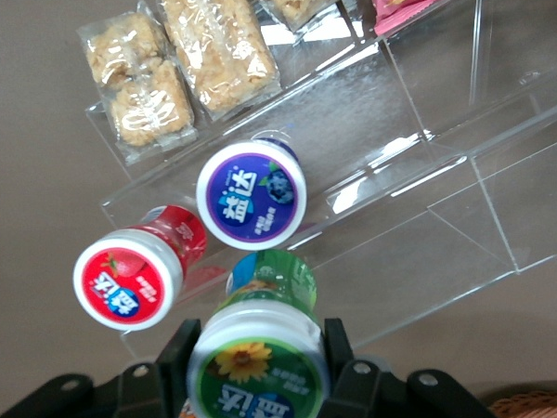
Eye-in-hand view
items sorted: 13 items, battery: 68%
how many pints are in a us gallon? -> there are 8 pints in a us gallon.
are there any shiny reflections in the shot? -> yes, there are bright reflections on the clear plastic tray.
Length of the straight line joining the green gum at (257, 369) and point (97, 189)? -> 303 mm
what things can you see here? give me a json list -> ["green bottle with a white lid", "red bottle with a white lid", "blue bottle with a white lid", "clear plastic tray", "wrapped snacks", "pink package", "black gripper", "woven basket"]
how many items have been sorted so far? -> 13 items have been sorted so far.
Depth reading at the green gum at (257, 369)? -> 125 mm
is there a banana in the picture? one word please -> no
